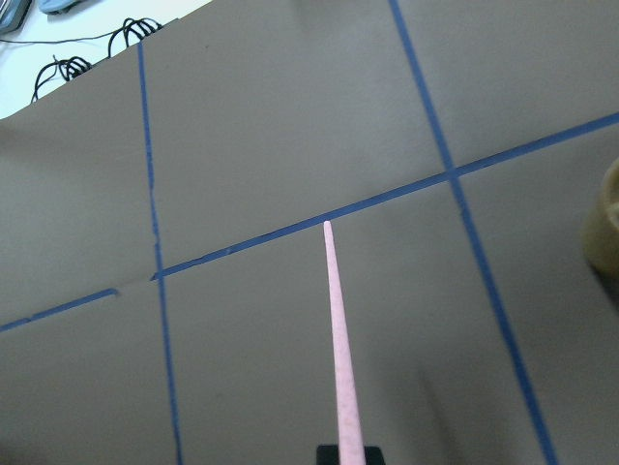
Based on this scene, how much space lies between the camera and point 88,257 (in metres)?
0.673

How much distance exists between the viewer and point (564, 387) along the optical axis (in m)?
0.402

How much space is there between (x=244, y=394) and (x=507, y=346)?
11.58 inches

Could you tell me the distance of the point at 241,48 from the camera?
64.4 centimetres

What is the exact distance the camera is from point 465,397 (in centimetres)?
43.1

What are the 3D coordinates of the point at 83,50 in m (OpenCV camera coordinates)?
(-0.615, -0.487, 1.208)

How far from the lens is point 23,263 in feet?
2.390

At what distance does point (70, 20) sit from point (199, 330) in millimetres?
1151

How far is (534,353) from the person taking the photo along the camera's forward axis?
1.368 ft

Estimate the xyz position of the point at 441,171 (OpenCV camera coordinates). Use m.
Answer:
(0.143, -0.065, 0.489)

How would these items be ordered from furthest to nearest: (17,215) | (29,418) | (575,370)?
1. (17,215)
2. (29,418)
3. (575,370)

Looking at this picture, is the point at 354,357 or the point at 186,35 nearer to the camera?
the point at 354,357

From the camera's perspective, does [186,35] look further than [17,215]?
No

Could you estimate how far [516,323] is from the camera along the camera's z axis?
1.405ft

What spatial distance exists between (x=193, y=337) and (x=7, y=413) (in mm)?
354

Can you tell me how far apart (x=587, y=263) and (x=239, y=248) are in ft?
1.254

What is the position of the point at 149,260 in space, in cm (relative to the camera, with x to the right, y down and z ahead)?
(-22.6, 4.1, 62.6)

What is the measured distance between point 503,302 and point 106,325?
0.516 m

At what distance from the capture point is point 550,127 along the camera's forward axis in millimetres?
454

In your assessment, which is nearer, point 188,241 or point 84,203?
point 188,241

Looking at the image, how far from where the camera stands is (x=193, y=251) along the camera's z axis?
23.56 inches

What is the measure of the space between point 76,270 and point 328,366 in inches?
16.78

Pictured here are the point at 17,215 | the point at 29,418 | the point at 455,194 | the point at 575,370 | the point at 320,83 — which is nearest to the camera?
the point at 575,370
